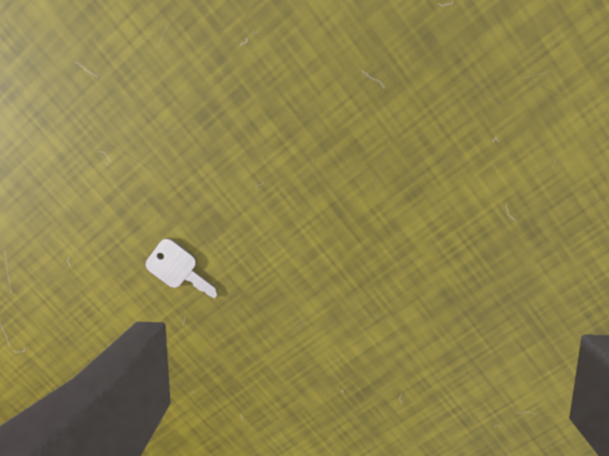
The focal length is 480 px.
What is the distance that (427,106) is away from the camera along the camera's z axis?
0.22 meters

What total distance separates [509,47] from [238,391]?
0.22 meters

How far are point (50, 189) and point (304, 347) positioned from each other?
0.15m

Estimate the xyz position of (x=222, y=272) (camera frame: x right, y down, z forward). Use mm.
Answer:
(-42, 23, 250)

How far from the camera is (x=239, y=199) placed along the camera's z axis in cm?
24.0

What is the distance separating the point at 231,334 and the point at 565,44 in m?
0.21

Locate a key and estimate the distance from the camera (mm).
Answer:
(177, 266), 247 mm

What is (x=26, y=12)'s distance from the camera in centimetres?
22.4

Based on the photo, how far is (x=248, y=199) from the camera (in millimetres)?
239

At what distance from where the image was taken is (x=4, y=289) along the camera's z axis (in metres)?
0.26

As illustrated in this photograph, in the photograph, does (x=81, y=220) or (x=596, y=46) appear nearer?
(x=596, y=46)

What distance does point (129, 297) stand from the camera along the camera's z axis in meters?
0.26

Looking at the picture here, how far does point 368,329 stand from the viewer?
9.95 inches

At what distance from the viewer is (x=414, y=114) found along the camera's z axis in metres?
0.22

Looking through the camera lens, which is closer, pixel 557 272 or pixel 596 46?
pixel 596 46

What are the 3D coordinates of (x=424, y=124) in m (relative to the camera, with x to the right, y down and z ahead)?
(0.056, -0.048, 0.224)

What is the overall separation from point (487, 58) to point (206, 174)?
5.55 inches
